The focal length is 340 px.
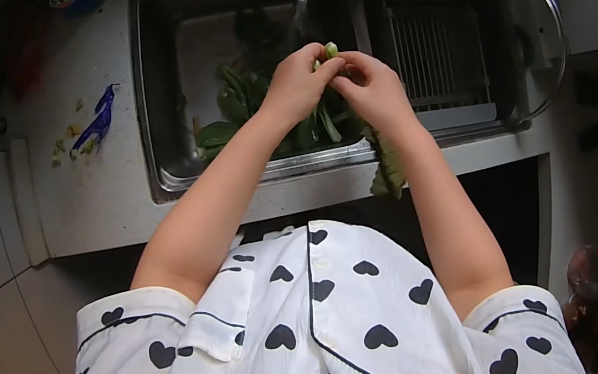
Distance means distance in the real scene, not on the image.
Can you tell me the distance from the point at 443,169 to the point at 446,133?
0.313 metres

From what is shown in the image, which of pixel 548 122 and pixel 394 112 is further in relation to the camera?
pixel 548 122

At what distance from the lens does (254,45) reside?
2.285 feet

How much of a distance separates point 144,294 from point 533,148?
0.732 m

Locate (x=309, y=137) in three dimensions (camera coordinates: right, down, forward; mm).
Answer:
(21, -101, 680)

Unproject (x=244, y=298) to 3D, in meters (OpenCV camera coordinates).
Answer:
(-0.049, 0.098, 0.284)

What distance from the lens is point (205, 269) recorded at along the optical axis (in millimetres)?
321

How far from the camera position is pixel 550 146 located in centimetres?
60.4

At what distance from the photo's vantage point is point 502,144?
1.921ft

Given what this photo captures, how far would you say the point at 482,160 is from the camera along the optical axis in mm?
578

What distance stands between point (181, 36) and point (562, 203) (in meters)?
0.966

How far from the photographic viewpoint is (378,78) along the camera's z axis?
1.221 ft

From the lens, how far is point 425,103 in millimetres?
674

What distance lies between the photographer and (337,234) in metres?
0.358

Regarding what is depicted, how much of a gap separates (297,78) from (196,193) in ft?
0.545

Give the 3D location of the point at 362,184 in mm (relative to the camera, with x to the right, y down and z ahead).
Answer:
(107, -4, 568)

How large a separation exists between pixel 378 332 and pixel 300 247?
0.140 meters

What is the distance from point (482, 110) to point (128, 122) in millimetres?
674

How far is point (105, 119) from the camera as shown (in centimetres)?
49.0
